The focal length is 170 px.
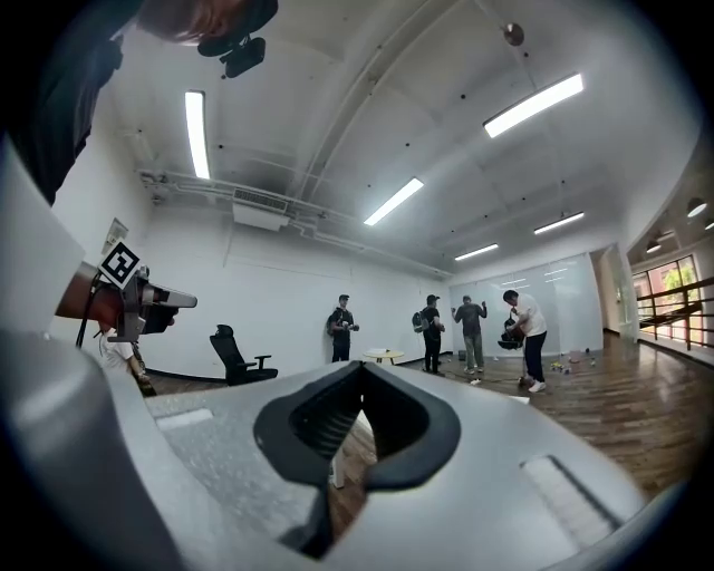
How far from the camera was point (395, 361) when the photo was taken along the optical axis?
12.174 ft

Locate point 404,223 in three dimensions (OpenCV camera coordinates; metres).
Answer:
(1.032, -1.528, 3.728)

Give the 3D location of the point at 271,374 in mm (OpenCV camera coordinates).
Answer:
(-1022, 985, 1697)

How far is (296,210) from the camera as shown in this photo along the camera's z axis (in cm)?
255.3

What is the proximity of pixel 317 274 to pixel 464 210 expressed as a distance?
3423 millimetres

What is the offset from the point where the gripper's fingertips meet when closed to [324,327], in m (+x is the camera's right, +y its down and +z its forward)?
(-0.654, 0.653, 2.900)

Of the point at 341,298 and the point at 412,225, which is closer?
the point at 341,298

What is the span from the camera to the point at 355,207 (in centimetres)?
318.5

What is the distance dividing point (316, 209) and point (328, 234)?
49.3 centimetres

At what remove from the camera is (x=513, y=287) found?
3424mm

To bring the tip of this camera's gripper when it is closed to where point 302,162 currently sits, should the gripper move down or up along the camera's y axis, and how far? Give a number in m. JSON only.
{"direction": "up", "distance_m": 1.826}

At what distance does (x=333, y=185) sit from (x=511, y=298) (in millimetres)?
3294

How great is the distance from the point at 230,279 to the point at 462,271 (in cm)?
575.9

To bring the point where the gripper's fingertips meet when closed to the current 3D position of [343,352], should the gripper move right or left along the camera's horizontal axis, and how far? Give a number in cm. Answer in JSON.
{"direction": "left", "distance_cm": 28.2}

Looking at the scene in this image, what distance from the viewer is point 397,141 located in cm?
181.0

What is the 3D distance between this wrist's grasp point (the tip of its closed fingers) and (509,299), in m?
2.83

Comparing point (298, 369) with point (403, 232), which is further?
point (403, 232)

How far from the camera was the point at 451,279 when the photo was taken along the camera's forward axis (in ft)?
16.50

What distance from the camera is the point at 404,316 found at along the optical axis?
4.08 meters

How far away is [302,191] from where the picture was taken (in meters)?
2.33

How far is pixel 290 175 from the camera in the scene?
217.9 centimetres

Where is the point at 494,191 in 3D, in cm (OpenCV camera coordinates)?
(261.0, -189.8, 249.1)

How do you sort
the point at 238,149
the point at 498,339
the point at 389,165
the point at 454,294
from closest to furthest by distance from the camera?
the point at 238,149 < the point at 389,165 < the point at 498,339 < the point at 454,294

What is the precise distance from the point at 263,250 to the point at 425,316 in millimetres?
3113

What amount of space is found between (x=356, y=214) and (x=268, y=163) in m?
1.95

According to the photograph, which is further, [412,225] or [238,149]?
[412,225]

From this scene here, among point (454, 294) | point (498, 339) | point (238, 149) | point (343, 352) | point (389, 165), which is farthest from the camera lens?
point (454, 294)
